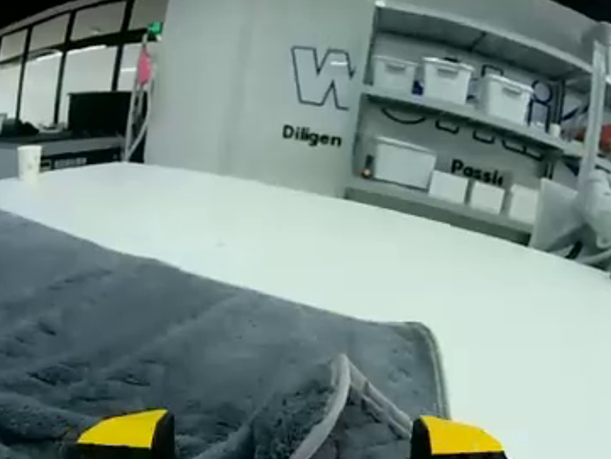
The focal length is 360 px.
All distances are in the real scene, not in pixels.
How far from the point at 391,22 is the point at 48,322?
2.483 m

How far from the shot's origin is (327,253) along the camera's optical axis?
529mm

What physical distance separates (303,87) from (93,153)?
1748mm

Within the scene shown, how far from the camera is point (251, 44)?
2.552 metres

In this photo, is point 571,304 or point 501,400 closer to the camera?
point 501,400

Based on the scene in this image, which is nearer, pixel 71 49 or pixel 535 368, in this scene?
pixel 535 368

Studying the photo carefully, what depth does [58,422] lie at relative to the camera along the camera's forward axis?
0.417 ft

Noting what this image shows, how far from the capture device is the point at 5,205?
49.0 cm

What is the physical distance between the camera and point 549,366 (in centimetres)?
30.0

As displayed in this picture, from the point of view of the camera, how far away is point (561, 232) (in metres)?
1.131

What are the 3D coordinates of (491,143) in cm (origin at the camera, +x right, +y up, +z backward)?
(139.8, 66.3, -238.2)

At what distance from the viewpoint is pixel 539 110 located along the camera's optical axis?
7.346 feet

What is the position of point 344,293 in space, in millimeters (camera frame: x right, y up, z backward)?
(44, -72, -398)

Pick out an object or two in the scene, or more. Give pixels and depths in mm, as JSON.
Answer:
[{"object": "towel", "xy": [92, 334], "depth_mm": 224}]

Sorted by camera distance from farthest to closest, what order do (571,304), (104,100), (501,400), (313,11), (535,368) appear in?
(104,100) → (313,11) → (571,304) → (535,368) → (501,400)

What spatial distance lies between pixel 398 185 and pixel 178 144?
1.745 meters

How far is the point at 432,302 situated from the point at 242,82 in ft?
8.596

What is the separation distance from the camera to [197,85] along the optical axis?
2.608m
